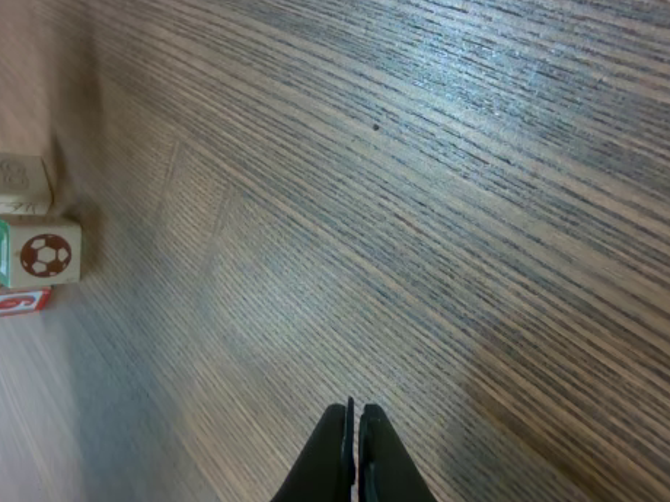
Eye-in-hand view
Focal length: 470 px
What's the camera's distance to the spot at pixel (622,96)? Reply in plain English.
From where the picture was taken, the spot at pixel (622,96) is about 81mm away.
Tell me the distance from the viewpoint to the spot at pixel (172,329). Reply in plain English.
Measured from the camera, the spot at pixel (172,329) is 184mm away.
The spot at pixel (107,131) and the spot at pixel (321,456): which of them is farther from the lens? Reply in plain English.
Between the spot at pixel (321,456) and the spot at pixel (107,131), the one that lies farther from the camera is the spot at pixel (107,131).
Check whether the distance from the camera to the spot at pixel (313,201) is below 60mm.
Nope
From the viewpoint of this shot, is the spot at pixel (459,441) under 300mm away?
Yep
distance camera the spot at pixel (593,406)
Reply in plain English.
The distance from the camera to the spot at pixel (593,406) is 86mm.
